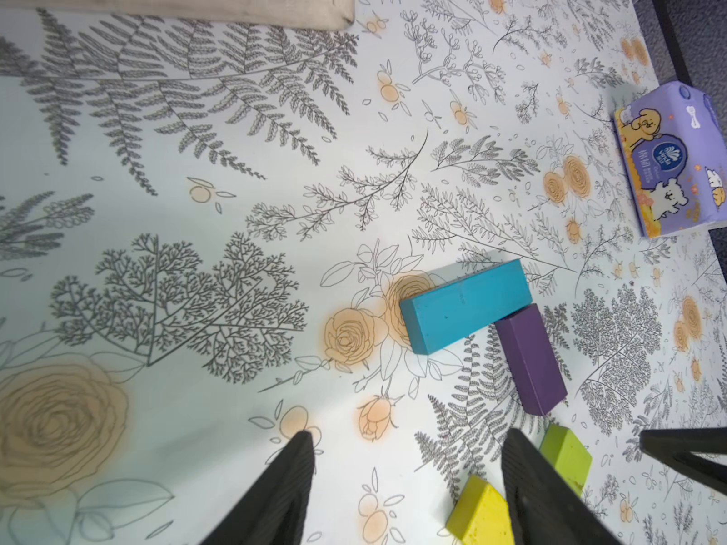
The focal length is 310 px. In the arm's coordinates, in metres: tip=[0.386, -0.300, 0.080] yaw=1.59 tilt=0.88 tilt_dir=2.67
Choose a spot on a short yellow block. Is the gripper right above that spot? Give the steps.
Short yellow block: pixel (479, 523)
Where the gripper would land: (341, 417)
Offset right in the picture ≈ 0.071 m
Offset up in the picture ≈ -0.050 m
Picture right, in the arm's axes = (cos(yaw), sin(yaw)) = (cos(1.59), sin(1.59)) = (-0.019, 1.000)
Picture up, in the arm's axes = (-sin(yaw), cos(yaw)) = (-1.000, -0.019)
Move = offset right × picture right + offset up × picture up = 0.071 × (-0.019, 1.000) + (-0.050) × (-1.000, -0.019) = (0.049, 0.072) m
Goal = tip + move = (0.386, -0.300) + (0.049, 0.072) = (0.435, -0.228) m
Length of the move = √(0.049² + 0.072²) = 0.087 m
Lined up (within 0.02 m)? 0.087 ≥ 0.02, so no
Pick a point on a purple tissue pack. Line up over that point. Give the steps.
Purple tissue pack: pixel (676, 156)
Where the gripper would land: (341, 417)
Offset right in the picture ≈ 0.301 m
Offset up in the picture ≈ 0.202 m
Picture right, in the arm's axes = (cos(yaw), sin(yaw)) = (cos(1.59), sin(1.59)) = (-0.019, 1.000)
Picture up, in the arm's axes = (-sin(yaw), cos(yaw)) = (-1.000, -0.019)
Move = offset right × picture right + offset up × picture up = 0.301 × (-0.019, 1.000) + 0.202 × (-1.000, -0.019) = (-0.208, 0.297) m
Goal = tip + move = (0.386, -0.300) + (-0.208, 0.297) = (0.178, -0.003) m
Length of the move = √((-0.208)² + 0.297²) = 0.363 m
Already lined up (within 0.02 m)? 0.363 ≥ 0.02, so no
